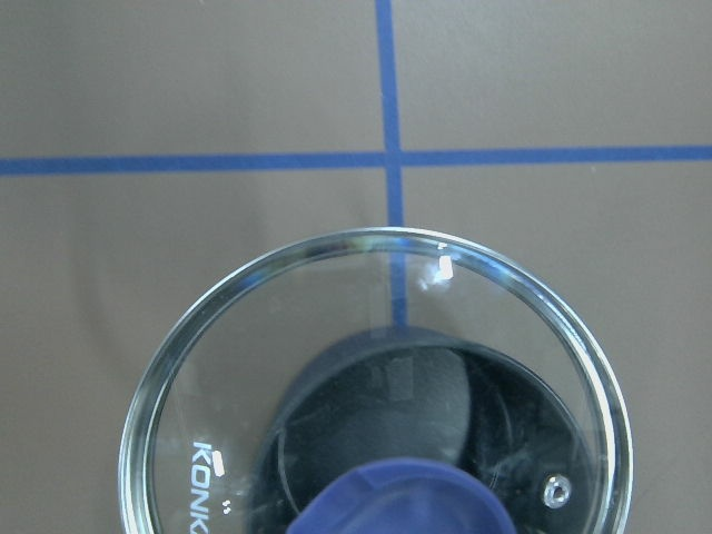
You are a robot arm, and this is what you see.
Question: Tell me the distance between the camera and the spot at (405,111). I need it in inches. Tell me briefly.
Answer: The camera is 12.9 inches from the spot at (405,111).

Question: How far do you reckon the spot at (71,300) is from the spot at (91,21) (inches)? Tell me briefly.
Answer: It comes to 6.6 inches.

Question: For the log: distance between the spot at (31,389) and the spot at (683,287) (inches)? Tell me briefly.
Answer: Roughly 16.7 inches.

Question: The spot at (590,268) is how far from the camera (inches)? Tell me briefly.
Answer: That's 13.5 inches.

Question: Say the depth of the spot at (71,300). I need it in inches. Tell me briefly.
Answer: 12.3 inches from the camera.

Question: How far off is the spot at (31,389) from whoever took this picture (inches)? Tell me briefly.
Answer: Roughly 12.3 inches.

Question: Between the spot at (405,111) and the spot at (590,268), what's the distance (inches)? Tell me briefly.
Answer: About 6.3 inches.

